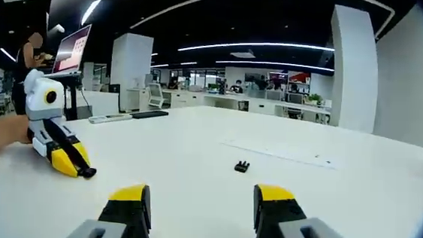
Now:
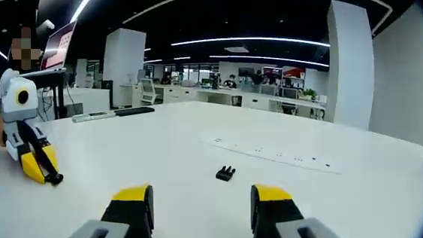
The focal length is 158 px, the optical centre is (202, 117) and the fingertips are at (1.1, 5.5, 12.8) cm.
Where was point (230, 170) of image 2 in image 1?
[245, 164]
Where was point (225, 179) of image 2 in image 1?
[242, 171]
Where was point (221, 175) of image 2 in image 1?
[239, 167]
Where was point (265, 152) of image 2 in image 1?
[274, 151]
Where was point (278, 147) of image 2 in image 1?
[285, 147]
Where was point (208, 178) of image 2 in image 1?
[222, 175]
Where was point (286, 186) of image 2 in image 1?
[289, 185]
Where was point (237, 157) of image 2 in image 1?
[250, 154]
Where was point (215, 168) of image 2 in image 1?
[232, 163]
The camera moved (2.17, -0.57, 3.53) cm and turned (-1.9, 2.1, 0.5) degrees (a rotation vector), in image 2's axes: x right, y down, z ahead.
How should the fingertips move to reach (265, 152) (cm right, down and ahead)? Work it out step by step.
Match in image 1: (274, 151)
Lens distortion: small
Without the rotation = (274, 151) rotated by (1.9, -2.1, -0.5) degrees = (267, 144)
Disparity in y = 144 − 152 = -8 px, too small to triangulate
Estimated depth ≈ 27.1 cm
Right of the camera ≈ 11.6 cm
Down from the camera ≈ 6.4 cm
From the fingertips = (right, down, depth) − fingertips = (11.6, 6.4, 27.1) − (1.1, 5.5, 12.8) = (10.5, 0.9, 14.3) cm
Between the fingers? no
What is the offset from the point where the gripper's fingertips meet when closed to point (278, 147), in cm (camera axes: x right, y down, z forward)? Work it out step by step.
Match in image 1: (285, 147)
Lens distortion: too large to triangulate
Estimated depth ≈ 29.5 cm
Right of the camera ≈ 15.6 cm
Down from the camera ≈ 6.1 cm
From the fingertips = (right, down, depth) − fingertips = (15.6, 6.1, 29.5) − (1.1, 5.5, 12.8) = (14.5, 0.6, 16.7) cm
Between the fingers? no
